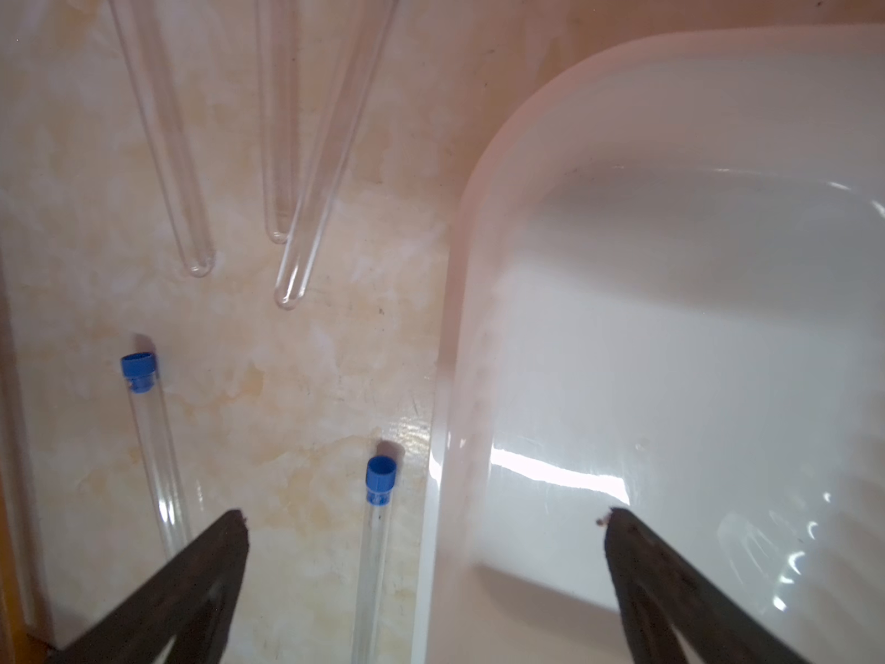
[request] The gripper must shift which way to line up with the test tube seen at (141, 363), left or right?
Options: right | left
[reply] left
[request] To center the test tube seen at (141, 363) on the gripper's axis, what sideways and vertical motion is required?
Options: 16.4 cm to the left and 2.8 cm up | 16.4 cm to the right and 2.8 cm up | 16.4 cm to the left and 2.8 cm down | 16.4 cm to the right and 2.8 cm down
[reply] 16.4 cm to the left and 2.8 cm down
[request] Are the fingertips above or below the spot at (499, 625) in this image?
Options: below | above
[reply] above
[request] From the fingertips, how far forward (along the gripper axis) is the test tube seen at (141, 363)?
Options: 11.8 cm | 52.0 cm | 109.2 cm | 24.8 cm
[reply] 11.8 cm
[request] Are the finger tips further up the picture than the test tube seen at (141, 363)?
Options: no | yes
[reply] no
